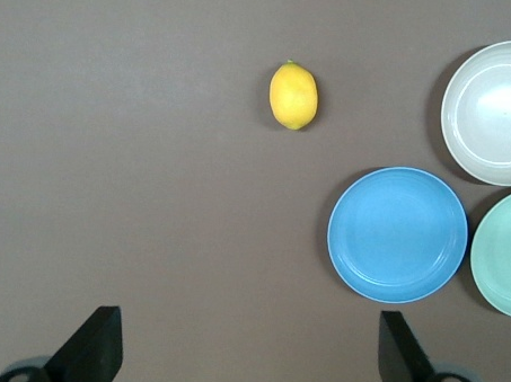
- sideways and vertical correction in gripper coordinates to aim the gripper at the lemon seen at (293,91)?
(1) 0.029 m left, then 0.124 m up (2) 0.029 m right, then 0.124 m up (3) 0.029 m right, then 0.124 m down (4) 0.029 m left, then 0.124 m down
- 2
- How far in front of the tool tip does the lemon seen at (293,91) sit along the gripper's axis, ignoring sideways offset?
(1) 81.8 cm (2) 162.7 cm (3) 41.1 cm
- 3
